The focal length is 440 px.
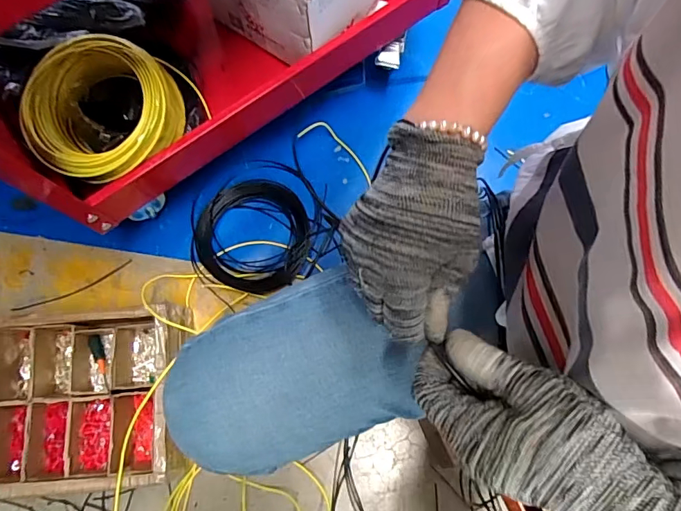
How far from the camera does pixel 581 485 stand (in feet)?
0.685

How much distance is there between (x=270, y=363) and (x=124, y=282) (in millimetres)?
566

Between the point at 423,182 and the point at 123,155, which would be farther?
the point at 123,155

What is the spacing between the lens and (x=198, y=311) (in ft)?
2.510

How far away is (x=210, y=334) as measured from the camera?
33.1cm

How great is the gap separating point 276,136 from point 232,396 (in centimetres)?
60.6

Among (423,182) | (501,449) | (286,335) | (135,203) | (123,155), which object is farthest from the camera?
(135,203)

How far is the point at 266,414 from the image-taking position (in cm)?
30.4

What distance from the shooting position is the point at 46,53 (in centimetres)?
61.0

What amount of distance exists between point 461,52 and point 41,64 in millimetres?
596

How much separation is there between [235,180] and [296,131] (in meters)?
0.144

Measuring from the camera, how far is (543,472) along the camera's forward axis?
214mm

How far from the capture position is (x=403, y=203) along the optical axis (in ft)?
0.842

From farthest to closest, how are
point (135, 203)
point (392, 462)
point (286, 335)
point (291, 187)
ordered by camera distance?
point (291, 187) → point (392, 462) → point (135, 203) → point (286, 335)

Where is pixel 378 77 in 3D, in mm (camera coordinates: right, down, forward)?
(71, -334, 828)

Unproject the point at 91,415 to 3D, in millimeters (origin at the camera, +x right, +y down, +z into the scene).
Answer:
(-363, 232, 647)

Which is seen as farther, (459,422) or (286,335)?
(286,335)

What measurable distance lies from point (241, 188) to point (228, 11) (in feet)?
0.941

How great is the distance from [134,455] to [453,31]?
0.703 meters

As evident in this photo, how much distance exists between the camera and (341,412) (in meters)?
0.328

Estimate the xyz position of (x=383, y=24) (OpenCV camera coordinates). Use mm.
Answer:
(73, -392, 749)

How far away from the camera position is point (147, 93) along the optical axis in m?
0.592

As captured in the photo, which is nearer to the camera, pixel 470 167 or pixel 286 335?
pixel 470 167
